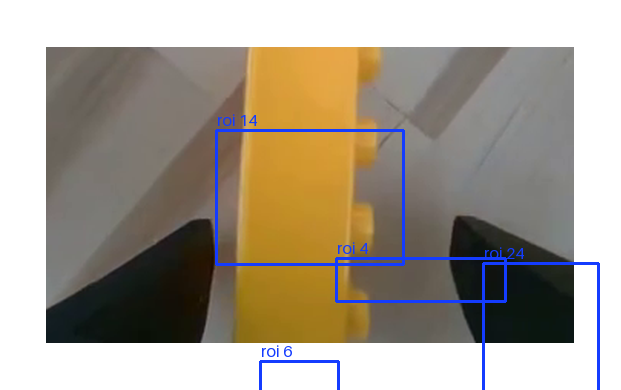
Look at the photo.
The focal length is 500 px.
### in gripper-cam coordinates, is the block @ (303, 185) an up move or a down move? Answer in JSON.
{"value": "up"}

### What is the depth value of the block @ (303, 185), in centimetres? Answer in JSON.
{"value_cm": 8.3}

